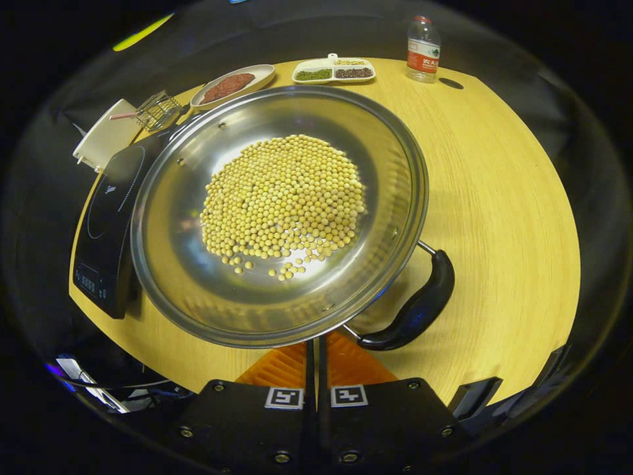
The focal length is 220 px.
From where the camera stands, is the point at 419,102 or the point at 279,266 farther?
the point at 419,102

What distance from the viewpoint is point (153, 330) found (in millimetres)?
199

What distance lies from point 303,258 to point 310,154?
12.0 cm

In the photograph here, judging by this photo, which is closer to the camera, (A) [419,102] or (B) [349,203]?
(B) [349,203]

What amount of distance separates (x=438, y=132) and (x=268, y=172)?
234 mm

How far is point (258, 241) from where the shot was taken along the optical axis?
183 mm

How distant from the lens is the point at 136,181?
8.41 inches

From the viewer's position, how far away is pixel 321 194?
0.18 meters

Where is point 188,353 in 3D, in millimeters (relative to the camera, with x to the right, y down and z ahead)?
(-152, 156, 181)

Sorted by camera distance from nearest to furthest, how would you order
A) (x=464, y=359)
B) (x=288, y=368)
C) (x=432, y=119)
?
(x=288, y=368)
(x=464, y=359)
(x=432, y=119)

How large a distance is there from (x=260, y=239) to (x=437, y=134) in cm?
26.9

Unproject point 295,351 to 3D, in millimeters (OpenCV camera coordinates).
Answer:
(-12, 74, 105)

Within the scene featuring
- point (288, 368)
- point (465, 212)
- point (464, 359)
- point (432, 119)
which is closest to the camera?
point (288, 368)

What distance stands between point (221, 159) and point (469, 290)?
0.31 meters

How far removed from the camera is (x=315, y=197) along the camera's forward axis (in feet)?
0.60

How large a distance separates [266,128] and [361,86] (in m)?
0.23

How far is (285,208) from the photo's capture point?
0.616 feet

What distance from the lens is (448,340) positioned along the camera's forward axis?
146mm

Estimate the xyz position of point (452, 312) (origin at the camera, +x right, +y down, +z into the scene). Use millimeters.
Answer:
(126, 77, 156)

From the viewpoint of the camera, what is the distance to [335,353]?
105mm

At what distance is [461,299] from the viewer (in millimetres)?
158

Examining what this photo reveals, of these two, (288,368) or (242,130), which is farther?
(242,130)

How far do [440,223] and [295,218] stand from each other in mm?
143
